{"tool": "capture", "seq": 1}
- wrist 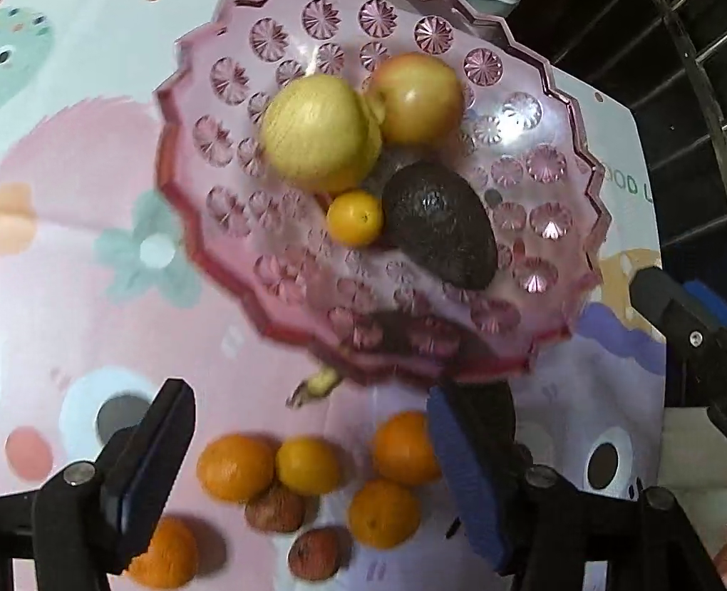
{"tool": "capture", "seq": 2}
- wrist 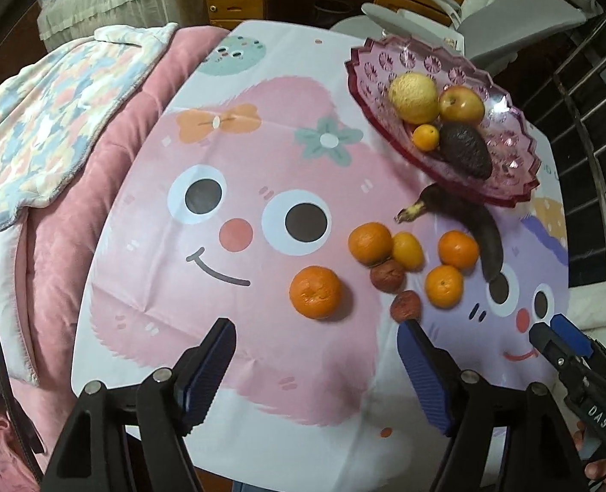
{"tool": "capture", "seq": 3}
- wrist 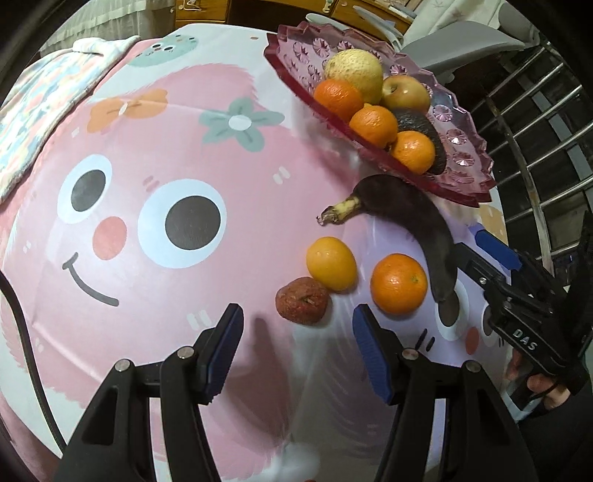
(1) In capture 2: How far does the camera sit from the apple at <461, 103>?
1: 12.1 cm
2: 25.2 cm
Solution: 2
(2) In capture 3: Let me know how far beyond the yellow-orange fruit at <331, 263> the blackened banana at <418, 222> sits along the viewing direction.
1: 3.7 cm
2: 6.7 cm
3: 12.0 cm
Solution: 1
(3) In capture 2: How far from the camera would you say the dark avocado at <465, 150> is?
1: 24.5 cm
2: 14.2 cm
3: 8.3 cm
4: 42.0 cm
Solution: 1
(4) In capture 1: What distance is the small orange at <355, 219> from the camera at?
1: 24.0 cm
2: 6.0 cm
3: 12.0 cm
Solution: 1
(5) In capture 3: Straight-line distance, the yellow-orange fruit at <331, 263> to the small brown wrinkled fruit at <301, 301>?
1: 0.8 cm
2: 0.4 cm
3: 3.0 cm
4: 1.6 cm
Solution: 3
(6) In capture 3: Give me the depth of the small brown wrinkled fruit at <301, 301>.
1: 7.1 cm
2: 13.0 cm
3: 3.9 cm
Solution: 2
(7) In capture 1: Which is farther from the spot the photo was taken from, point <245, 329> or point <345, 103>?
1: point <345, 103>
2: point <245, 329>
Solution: 2
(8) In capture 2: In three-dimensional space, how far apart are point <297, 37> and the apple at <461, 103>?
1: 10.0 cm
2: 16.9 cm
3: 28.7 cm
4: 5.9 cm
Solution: 3
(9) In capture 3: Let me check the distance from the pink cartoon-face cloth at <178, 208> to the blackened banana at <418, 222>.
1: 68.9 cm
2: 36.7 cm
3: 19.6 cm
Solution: 3
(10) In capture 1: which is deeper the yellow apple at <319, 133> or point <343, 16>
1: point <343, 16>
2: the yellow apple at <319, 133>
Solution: 1
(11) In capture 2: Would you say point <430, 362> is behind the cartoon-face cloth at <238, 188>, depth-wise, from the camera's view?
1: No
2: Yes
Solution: 1
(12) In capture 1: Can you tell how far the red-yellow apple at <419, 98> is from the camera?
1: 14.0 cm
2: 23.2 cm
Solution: 2
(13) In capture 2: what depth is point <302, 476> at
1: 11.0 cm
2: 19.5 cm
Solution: 2
